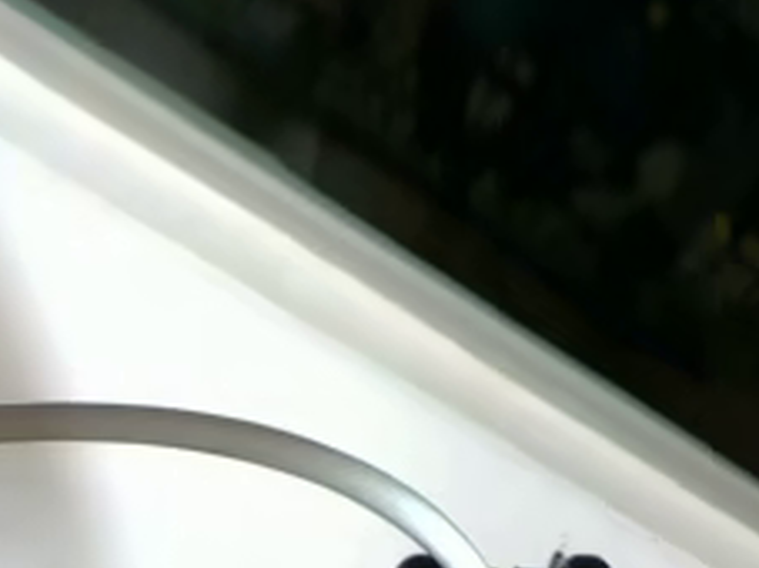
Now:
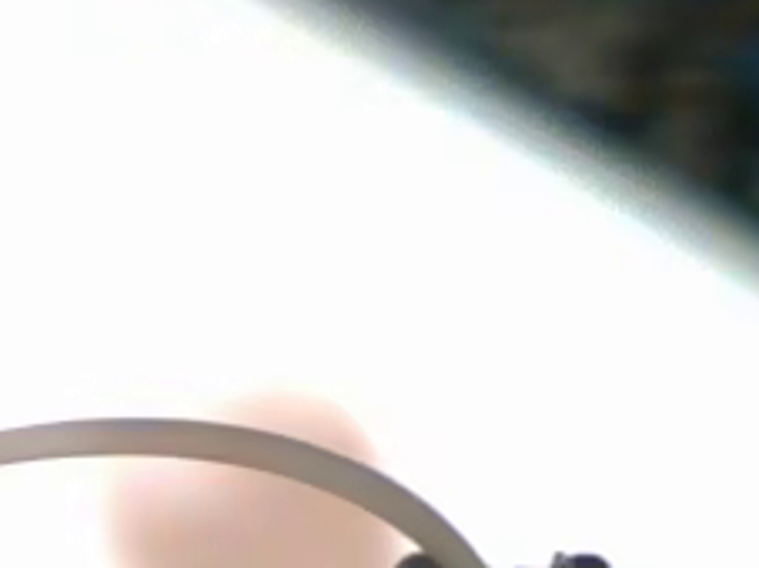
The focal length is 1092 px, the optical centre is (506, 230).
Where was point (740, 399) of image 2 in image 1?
[280, 235]
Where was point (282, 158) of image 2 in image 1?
[34, 89]
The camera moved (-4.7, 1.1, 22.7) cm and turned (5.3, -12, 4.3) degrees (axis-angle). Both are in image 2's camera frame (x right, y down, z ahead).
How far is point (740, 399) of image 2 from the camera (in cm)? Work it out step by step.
Same point in image 1: (280, 235)
Lens distortion: small
With the camera's turn undone = (280, 235) rotated by (-5.3, 12, -4.3) degrees = (516, 344)
Shift in x = 516 - 740 = -224 px
Pixels from centre = 516 - 506 = 10 px
Depth = (focal length × move right - pixels from centre × move ahead) / shift = (1092 × (-4.7) - 10 × 22.7) / (-224) = (-5132.4 - 227) / (-224) = -5359.4 / (-224) = 23.9 cm
